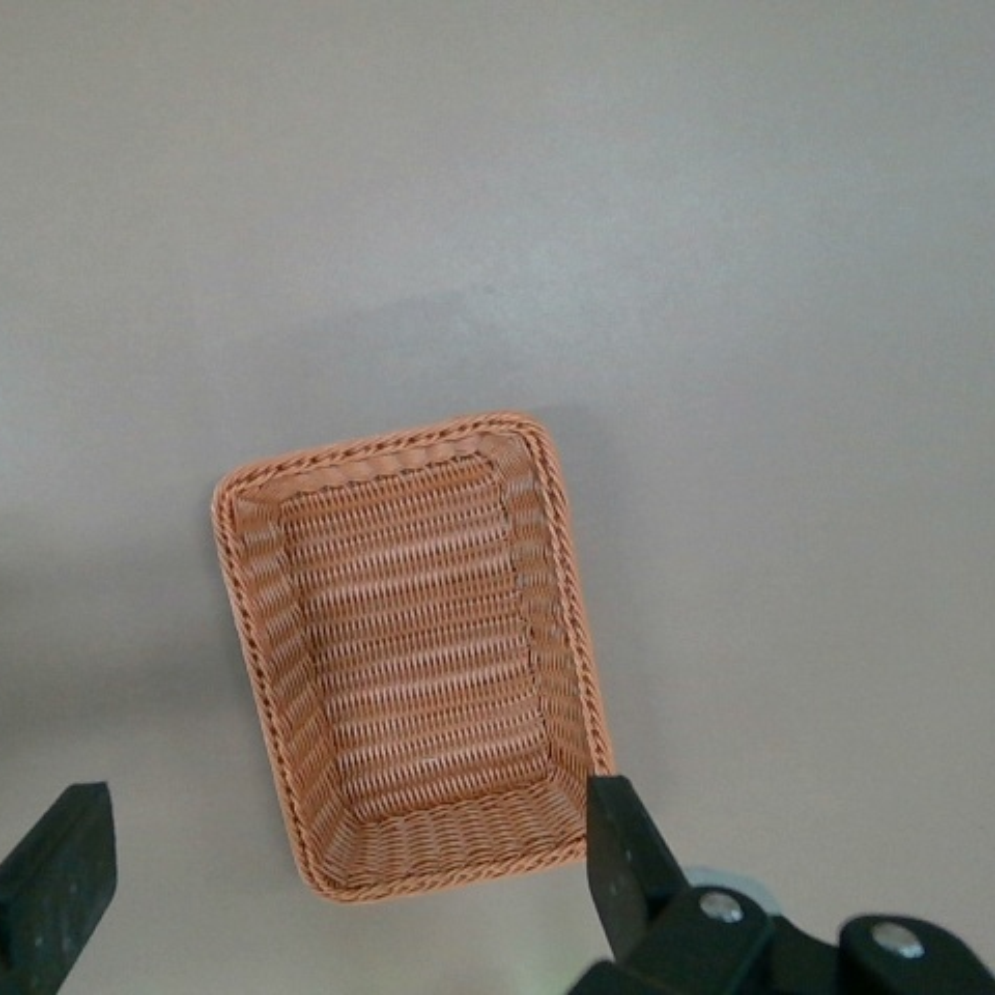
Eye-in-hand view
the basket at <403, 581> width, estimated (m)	0.241
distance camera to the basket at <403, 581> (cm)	62.4
